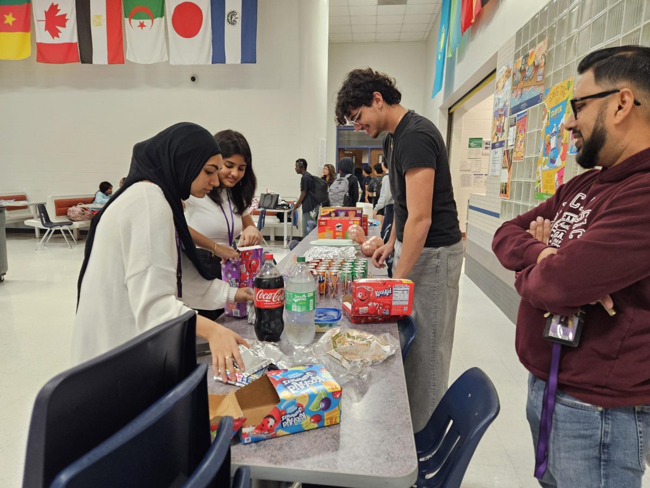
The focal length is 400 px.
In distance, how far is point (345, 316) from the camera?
164cm

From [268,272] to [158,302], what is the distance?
437 millimetres

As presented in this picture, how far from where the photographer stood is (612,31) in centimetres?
224

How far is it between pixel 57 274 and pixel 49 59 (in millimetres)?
4884

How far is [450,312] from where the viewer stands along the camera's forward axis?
6.52 feet

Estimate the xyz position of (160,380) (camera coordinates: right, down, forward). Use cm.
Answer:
(-26, 21, 62)

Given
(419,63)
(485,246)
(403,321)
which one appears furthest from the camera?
(419,63)

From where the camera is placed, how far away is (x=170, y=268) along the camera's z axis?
1054 mm

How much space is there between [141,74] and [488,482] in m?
9.28

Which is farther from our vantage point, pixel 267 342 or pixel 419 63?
pixel 419 63

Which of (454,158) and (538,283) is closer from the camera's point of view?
(538,283)

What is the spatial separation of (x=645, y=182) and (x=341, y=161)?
6012 mm

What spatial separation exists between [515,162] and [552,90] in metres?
0.83

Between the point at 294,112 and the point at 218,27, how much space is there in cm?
208

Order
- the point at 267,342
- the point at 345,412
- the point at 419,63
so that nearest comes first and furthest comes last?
the point at 345,412 → the point at 267,342 → the point at 419,63

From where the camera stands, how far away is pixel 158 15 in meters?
7.41

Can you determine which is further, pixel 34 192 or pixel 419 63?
pixel 419 63

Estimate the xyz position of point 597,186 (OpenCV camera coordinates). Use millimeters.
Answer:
(725, -152, 1053)

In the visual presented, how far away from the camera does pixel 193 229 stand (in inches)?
82.4

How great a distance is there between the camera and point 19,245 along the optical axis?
7.80 metres

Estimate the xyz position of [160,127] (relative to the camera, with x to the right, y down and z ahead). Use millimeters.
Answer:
(-3515, -2484, 8469)

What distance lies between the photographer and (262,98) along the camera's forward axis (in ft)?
27.2

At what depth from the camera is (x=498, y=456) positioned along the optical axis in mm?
2053
